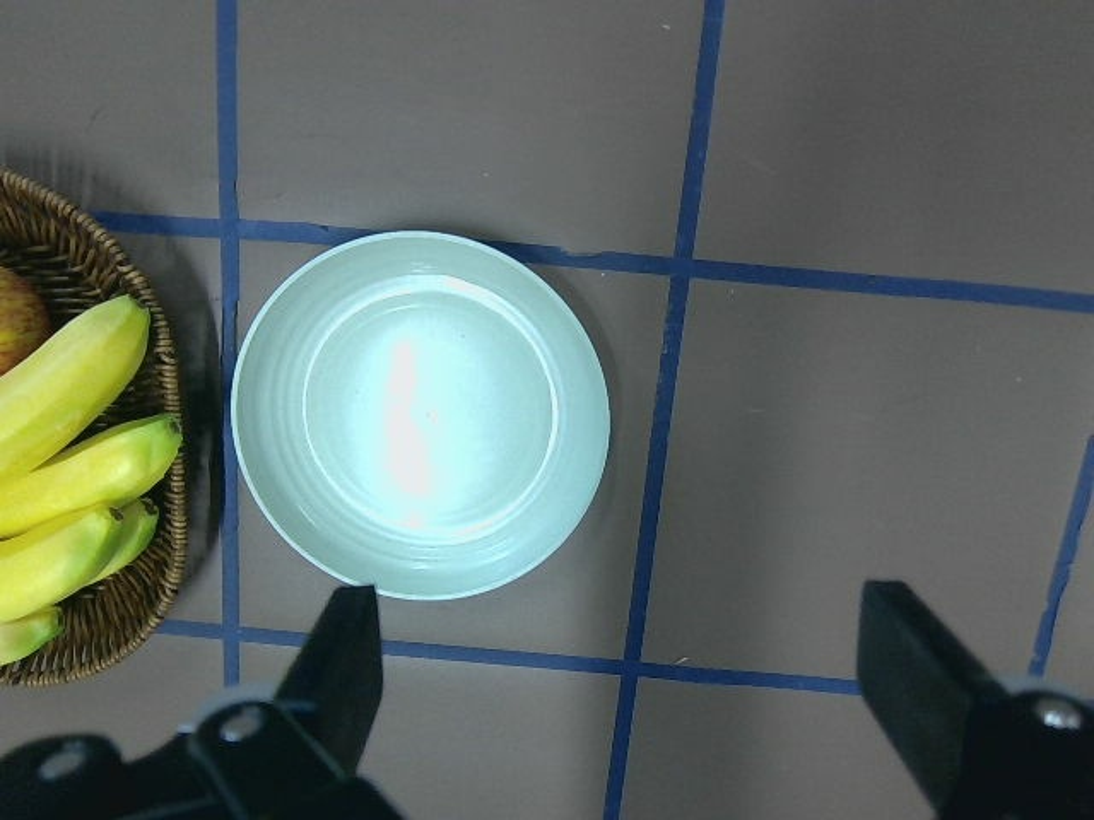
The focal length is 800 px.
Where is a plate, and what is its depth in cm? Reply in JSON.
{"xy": [419, 393], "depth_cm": 43.2}
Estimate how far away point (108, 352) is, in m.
0.37
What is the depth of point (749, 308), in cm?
42.4
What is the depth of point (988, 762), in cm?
9.1
